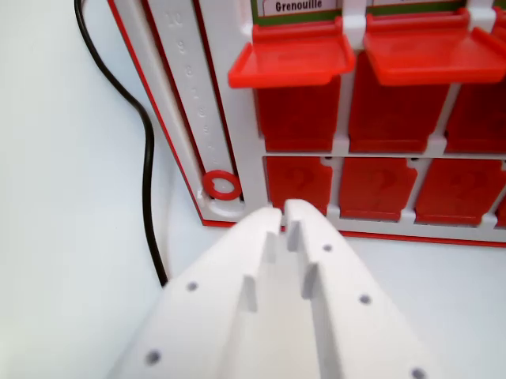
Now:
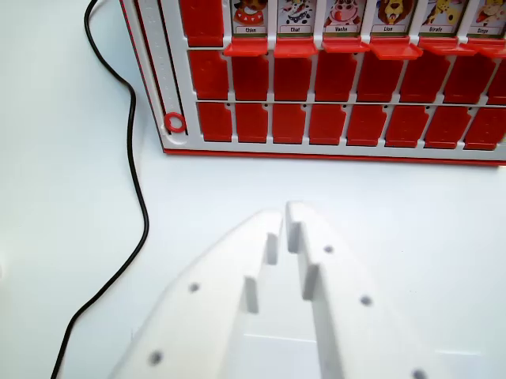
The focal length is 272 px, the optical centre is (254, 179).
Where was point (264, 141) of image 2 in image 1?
[390, 216]
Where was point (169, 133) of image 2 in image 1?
[211, 199]
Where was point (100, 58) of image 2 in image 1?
[102, 68]
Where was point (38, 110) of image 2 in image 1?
[23, 151]
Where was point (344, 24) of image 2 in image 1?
out of view
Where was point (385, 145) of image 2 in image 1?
out of view
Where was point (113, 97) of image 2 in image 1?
[123, 128]
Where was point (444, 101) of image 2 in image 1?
out of view
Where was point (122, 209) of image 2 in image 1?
[143, 313]
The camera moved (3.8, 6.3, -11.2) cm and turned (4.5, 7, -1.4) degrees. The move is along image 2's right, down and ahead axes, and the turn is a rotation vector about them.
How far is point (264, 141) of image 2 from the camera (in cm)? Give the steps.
Same point in image 1: (390, 216)
Lens distortion: small
Corrected for the turn = (390, 216) rotated by (-4.5, -7, 1.4) degrees = (351, 238)
Shift in y = 238 - 141 = 97 px
Pixels from centre = 238 - 179 = 59 px
Depth = (focal length * move down - pixels from centre * move ahead) / shift = (272 * 6.3 - 59 * (-11.2)) / 97 = (1713.6 - (-660.8)) / 97 = 2374.4 / 97 = 24.5 cm
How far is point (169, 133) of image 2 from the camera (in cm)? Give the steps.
Same point in image 1: (211, 199)
Lens distortion: small
Corrected for the turn = (211, 199) rotated by (-4.5, -7, 1.4) degrees = (175, 220)
Shift in y = 220 - 133 = 87 px
Pixels from centre = 220 - 179 = 41 px
Depth = (focal length * move down - pixels from centre * move ahead) / shift = (272 * 6.3 - 41 * (-11.2)) / 87 = (1713.6 - (-459.2)) / 87 = 2172.8 / 87 = 25.0 cm
